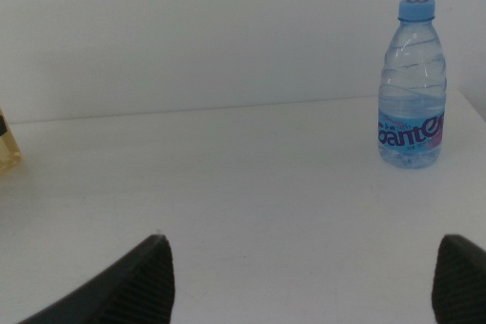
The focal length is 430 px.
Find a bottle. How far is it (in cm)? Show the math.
Position in the image: (413, 75)
Opposite edges: (381, 83), (445, 83)
Apparent size = 445 - 381 = 64 px
True size ~ 5.9 cm
Depth = focal length * true size / apparent size = 430 * 5.9 / 64 = 39.6 cm
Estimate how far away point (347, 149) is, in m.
0.506
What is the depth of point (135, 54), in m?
0.609
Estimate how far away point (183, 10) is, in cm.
57.2
